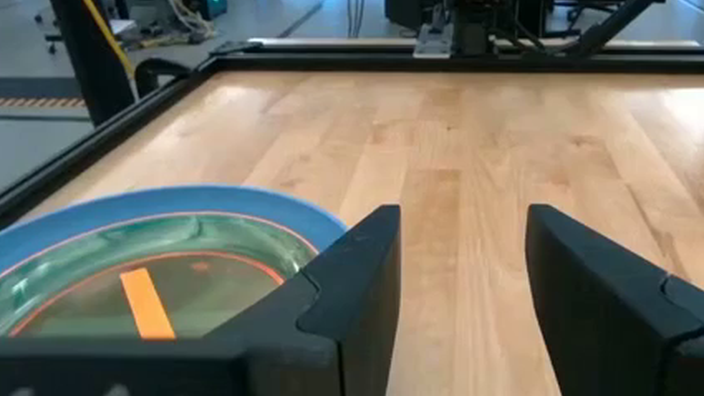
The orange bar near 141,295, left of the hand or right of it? left
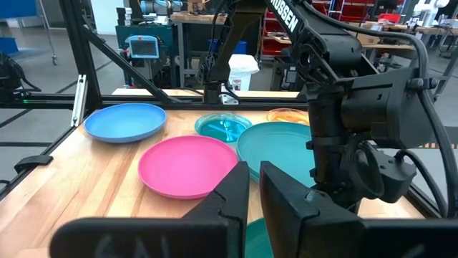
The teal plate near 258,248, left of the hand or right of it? right
